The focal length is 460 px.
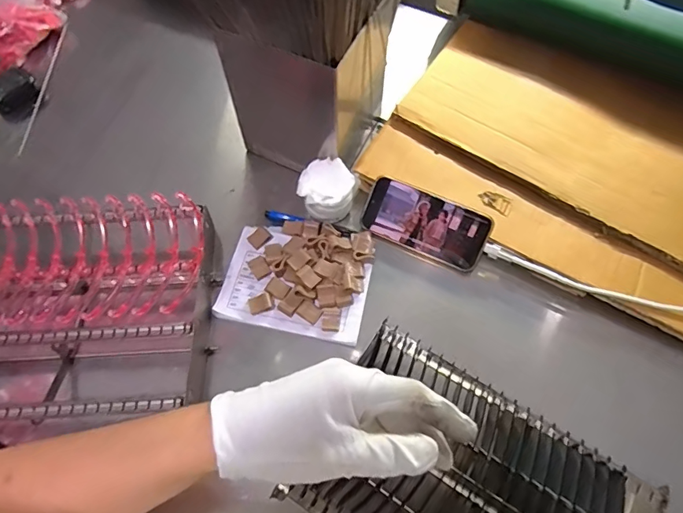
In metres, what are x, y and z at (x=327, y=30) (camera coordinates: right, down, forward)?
(-0.014, -0.211, 0.433)

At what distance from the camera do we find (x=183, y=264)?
53.0 centimetres

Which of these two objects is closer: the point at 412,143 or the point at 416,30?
the point at 412,143

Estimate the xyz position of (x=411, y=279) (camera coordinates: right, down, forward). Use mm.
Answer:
(91, 31, 605)

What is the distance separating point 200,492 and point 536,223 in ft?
1.777

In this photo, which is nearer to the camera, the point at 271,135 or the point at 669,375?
the point at 669,375

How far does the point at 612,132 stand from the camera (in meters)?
0.608

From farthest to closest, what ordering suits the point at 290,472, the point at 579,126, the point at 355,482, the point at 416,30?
1. the point at 416,30
2. the point at 579,126
3. the point at 355,482
4. the point at 290,472

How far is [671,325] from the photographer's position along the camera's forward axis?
0.536 metres

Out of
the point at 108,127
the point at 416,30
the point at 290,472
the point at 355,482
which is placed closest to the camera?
the point at 290,472

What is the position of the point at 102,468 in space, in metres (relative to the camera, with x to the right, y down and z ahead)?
(-0.143, 0.127, 0.278)

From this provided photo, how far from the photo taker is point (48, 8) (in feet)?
2.606

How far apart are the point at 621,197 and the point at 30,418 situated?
2.337 ft

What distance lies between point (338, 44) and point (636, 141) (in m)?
0.427

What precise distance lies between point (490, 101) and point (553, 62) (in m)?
0.205

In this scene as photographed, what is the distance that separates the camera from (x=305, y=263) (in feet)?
1.857

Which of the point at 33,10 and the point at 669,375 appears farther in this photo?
the point at 33,10

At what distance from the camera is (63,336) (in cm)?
49.1

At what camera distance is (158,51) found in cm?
77.1

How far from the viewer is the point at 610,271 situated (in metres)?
0.564

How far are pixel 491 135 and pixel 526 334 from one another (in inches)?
10.46

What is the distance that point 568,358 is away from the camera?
21.94 inches

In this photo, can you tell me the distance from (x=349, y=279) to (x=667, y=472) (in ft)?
1.326
